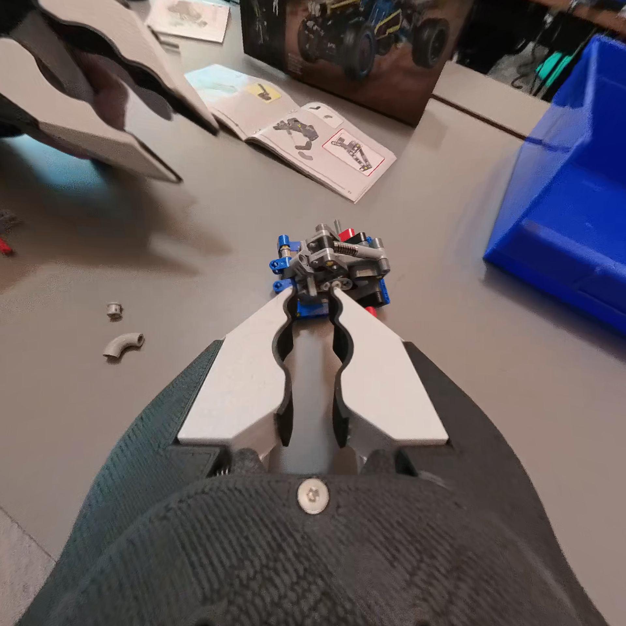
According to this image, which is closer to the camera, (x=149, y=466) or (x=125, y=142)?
(x=149, y=466)

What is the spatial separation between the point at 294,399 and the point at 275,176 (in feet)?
0.684

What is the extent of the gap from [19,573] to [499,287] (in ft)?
1.102

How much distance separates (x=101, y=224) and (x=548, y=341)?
1.171 feet

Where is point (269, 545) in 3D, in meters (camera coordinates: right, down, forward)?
(-0.007, 0.039, 0.043)

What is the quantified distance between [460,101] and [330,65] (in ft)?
0.700

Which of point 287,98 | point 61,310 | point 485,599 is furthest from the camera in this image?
point 287,98

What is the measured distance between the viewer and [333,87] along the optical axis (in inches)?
13.32

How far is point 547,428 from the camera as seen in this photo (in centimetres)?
17.3

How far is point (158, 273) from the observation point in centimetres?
18.5

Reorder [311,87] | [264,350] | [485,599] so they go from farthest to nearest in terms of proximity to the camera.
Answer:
1. [311,87]
2. [264,350]
3. [485,599]

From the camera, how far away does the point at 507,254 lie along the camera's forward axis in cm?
21.0

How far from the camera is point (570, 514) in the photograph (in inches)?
5.93

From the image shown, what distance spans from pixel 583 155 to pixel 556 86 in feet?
5.137

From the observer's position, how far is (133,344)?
155 mm

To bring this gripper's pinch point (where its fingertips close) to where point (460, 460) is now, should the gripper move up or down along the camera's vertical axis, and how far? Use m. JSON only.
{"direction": "down", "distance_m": 0.048}

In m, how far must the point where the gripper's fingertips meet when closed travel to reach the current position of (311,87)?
0.346

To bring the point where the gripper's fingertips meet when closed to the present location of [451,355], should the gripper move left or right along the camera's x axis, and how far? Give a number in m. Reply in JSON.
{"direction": "right", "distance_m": 0.100}

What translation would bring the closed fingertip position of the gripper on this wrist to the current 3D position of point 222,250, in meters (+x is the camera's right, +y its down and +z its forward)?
(-0.070, -0.034, 0.050)

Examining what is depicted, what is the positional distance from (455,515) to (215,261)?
0.194 m

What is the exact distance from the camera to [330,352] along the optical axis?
17.6 cm

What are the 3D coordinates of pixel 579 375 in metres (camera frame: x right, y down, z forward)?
(0.200, 0.047, 0.197)

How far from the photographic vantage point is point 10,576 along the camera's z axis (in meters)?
0.110

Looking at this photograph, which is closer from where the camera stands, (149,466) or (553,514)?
(149,466)

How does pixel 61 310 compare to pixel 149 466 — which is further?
pixel 61 310

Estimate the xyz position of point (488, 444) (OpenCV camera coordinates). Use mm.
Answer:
(42, 31, 62)

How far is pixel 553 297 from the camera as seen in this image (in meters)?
0.230
